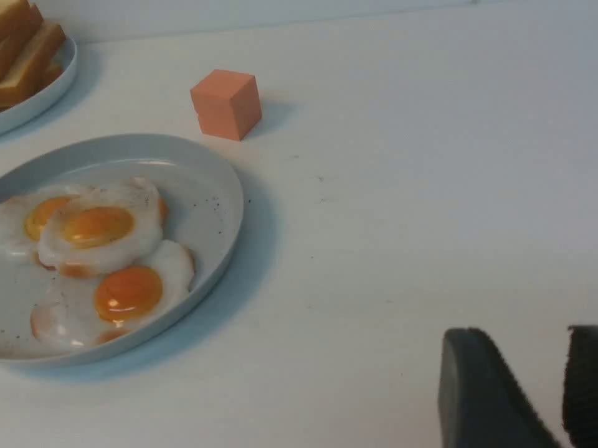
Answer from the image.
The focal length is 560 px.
[request] how wide the orange cube located at (226, 102) is?
A. 0.025 m
B. 0.048 m
C. 0.092 m
D. 0.013 m
[reply] B.
[request] Roughly how far is the orange cube located at (226, 102) from the eggs located at (99, 231) in the actual scene?
A. 0.055 m
B. 0.127 m
C. 0.194 m
D. 0.084 m
[reply] B.
[request] What is the depth value of the eggs located at (99, 231)?
A. 0.635 m
B. 1.223 m
C. 0.329 m
D. 2.357 m
[reply] C.
[request] If I'm looking through this camera, how far away is the orange cube located at (226, 102)?
A. 0.260 m
B. 0.592 m
C. 0.392 m
[reply] C.
